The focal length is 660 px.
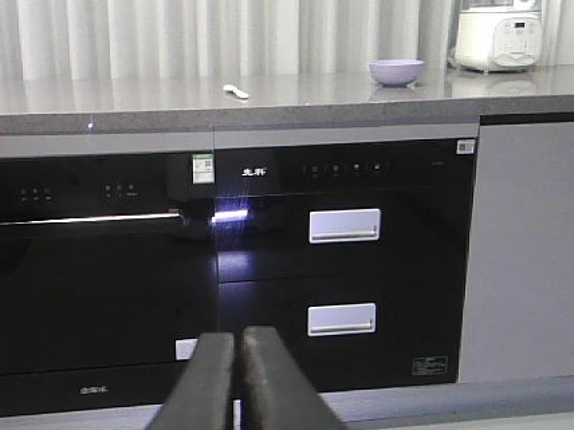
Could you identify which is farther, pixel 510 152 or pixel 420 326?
pixel 420 326

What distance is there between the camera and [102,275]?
56.73 inches

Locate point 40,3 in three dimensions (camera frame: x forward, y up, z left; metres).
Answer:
(1.877, 0.614, 0.711)

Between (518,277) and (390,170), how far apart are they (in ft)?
1.405

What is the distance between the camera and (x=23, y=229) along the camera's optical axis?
1372 millimetres

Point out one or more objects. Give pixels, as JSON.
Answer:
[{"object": "counter", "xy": [87, 97]}]

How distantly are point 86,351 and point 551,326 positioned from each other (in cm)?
112.8

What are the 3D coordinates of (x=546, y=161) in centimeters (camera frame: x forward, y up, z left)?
(155.8, 12.1, -58.1)

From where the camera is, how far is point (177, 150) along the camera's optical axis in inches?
55.04

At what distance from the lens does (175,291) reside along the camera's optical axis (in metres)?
1.493

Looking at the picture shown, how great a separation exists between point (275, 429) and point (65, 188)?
137.3 centimetres

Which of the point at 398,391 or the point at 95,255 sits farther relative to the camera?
the point at 398,391

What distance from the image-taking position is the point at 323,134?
1.448m

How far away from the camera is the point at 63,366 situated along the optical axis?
1495mm

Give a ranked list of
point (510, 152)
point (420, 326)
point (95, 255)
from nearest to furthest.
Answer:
point (95, 255) < point (510, 152) < point (420, 326)

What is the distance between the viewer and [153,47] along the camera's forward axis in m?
1.945

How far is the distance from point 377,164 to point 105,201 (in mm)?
602

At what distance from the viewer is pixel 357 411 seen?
5.589 ft
